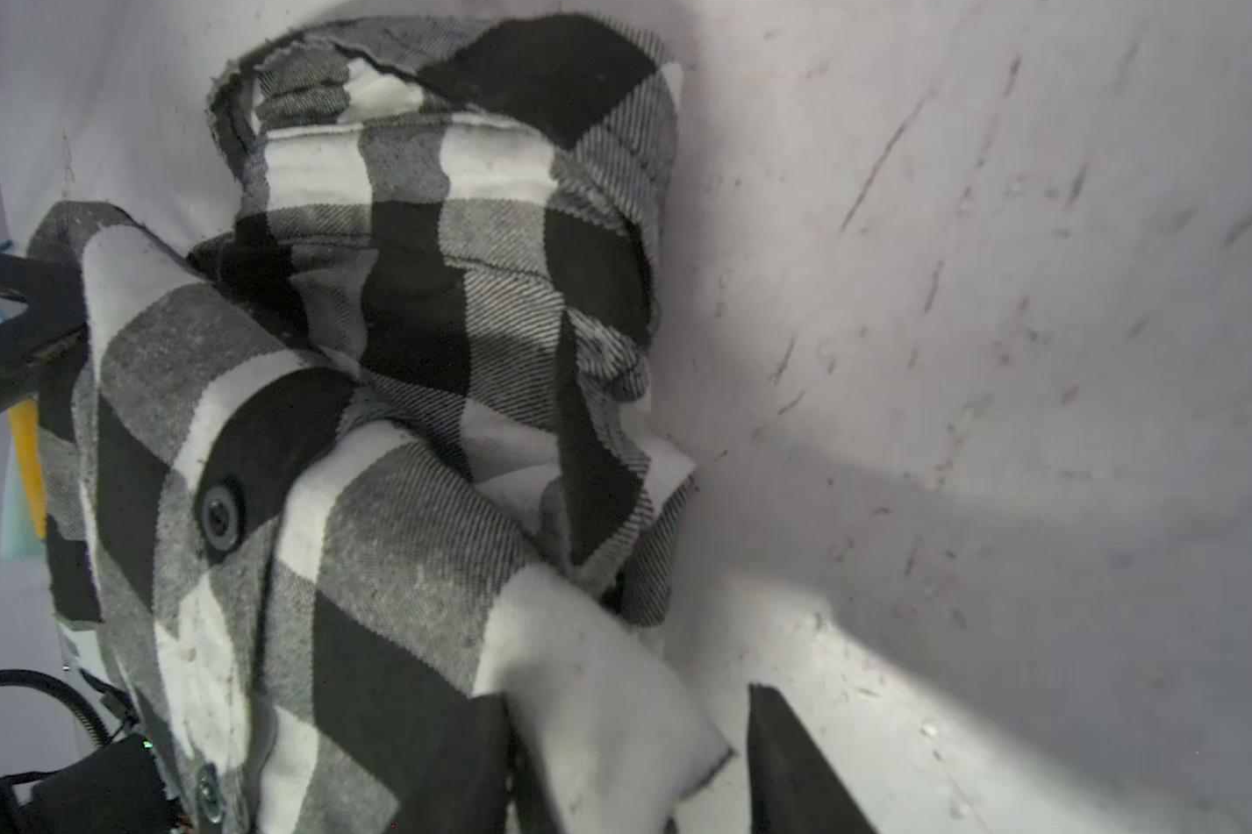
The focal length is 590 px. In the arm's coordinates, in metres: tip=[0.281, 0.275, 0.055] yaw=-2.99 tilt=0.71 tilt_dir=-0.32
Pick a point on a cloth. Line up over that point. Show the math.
Cloth: at (363, 479)
Going straight down, the gripper lands at: (615, 724)
Offset right in the image: about -0.050 m
Offset up in the image: about 0.032 m
Image right, in the arm's axes = (cos(yaw), sin(yaw)) = (cos(-2.99), sin(-2.99)) = (-0.989, -0.151)
Image up, in the arm's axes = (-sin(yaw), cos(yaw)) = (0.151, -0.989)
Move = offset right * image right + offset up * image up = -0.050 * (-0.989, -0.151) + 0.032 * (0.151, -0.989) = (0.054, -0.024) m
New position = tip + move = (0.281, 0.275) + (0.054, -0.024) = (0.335, 0.251) m
Length of the move = sqrt(0.054^2 + (-0.024)^2) = 0.059 m
Already lined up (within 0.02 m)? 0.059 >= 0.02, so no
